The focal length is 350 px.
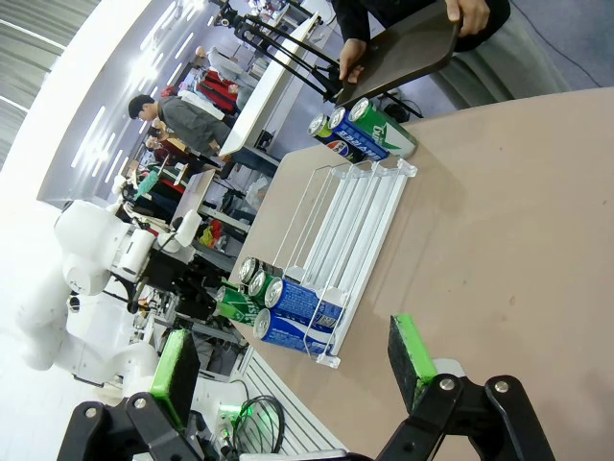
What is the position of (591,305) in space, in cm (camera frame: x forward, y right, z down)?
(26.9, 29.3, 6.9)

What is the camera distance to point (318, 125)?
0.70 m

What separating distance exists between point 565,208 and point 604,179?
6.5 cm

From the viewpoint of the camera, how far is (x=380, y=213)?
0.63 m

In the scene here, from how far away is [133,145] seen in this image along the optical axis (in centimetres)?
432.1

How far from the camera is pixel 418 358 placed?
110 mm

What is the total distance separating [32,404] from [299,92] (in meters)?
4.45

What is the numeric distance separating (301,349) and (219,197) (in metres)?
3.59

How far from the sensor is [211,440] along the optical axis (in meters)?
1.10

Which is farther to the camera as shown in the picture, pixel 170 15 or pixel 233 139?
pixel 170 15

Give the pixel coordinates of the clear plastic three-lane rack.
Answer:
(357, 206)

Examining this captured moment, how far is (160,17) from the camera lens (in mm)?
3707

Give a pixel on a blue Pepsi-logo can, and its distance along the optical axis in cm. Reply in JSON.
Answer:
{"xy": [338, 146], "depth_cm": 73.2}

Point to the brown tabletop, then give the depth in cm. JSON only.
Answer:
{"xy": [518, 192], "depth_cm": 40.1}

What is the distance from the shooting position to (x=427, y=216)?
532 mm

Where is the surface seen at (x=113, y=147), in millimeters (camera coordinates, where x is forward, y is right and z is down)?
(4025, -2559, -1204)

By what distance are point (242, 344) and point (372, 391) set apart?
263.8 cm

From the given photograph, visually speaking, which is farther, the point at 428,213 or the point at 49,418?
the point at 49,418

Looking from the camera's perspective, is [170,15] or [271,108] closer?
[271,108]

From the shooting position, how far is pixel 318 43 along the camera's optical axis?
3.31 meters

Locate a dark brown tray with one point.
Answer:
(403, 53)
